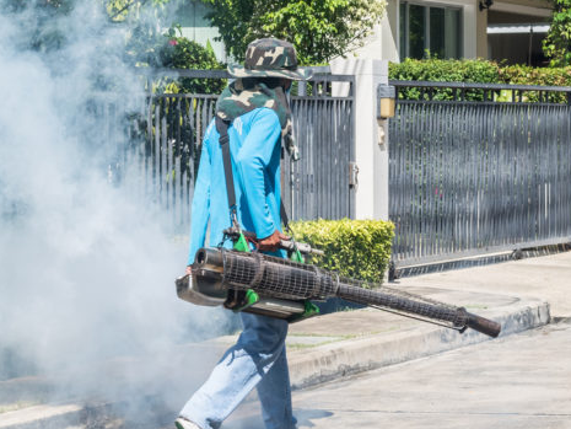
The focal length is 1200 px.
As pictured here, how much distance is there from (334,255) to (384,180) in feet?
5.60

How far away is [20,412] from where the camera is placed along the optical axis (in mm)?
5997

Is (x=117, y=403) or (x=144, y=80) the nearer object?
(x=117, y=403)

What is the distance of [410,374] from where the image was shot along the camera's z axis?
7.95m

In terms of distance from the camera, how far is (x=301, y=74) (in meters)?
5.59

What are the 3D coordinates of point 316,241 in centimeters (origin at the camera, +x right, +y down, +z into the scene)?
(25, 22, 996)

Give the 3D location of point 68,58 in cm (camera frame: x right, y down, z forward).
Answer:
(-152, -109, 840)

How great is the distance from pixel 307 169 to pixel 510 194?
153 inches

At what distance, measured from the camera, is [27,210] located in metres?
8.06

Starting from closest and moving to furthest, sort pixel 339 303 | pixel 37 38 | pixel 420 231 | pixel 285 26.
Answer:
pixel 37 38 → pixel 339 303 → pixel 420 231 → pixel 285 26

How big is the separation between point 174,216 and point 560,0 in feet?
33.6

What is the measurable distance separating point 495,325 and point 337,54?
44.1 feet

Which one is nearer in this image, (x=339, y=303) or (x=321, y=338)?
(x=321, y=338)

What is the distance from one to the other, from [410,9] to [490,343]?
14726 millimetres

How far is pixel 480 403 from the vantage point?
6766mm

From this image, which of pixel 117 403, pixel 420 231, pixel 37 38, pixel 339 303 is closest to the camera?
pixel 117 403

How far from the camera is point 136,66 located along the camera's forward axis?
29.9 ft

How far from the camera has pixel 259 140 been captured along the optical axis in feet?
17.3

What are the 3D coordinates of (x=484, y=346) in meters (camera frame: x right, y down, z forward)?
(1.51, 1.00, 9.17)

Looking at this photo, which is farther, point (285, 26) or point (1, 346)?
point (285, 26)

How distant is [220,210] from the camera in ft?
18.0

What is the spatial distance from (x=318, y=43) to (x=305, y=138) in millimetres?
7771

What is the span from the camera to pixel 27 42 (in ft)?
26.5
